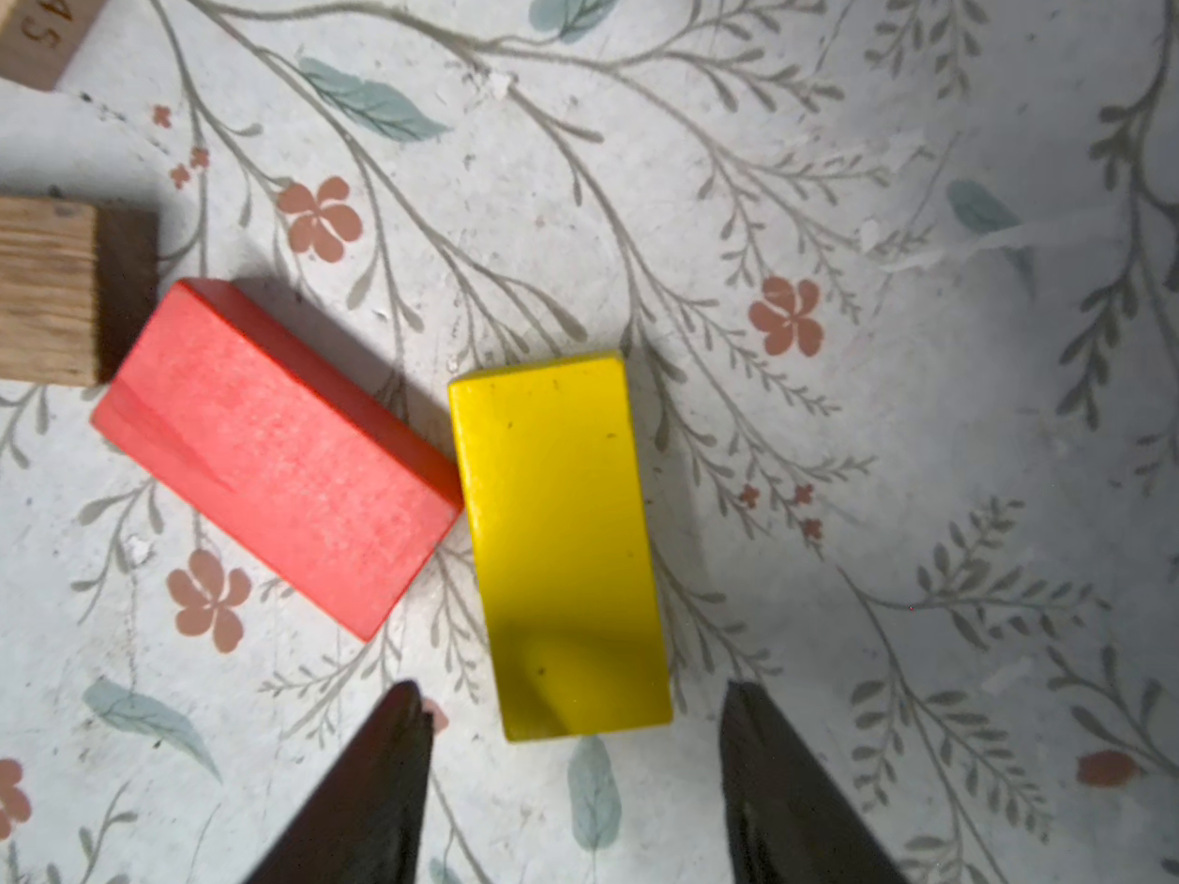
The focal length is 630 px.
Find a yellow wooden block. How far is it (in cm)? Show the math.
Pixel: (559, 540)
Opposite edges: (534, 364), (589, 735)
Span in pixels = √((589 − 534)² + (735 − 364)²) = 375 px
Real span ≈ 6.1 cm
Distance = focal length × real span ÷ span in pixels = 630 × 6.1 ÷ 375 = 10.2 cm
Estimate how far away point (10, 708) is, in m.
0.130
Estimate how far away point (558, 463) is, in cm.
10.5
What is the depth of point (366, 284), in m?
0.118
